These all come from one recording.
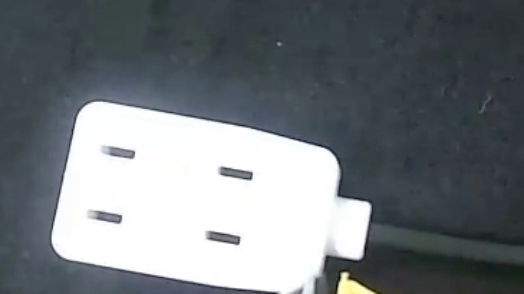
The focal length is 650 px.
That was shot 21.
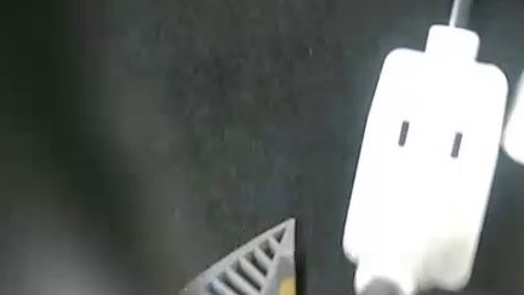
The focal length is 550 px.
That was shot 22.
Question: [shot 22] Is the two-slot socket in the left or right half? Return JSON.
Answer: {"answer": "right"}

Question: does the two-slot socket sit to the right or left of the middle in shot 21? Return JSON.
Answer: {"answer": "left"}

